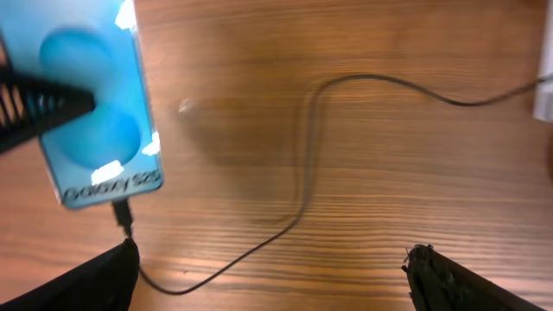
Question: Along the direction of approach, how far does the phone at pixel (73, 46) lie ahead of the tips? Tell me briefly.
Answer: Approximately 107 mm.

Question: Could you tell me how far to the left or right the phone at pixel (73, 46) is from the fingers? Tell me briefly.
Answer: 121 mm left, roughly.

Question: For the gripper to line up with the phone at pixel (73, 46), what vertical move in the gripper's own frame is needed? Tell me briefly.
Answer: Should be 61 mm up.

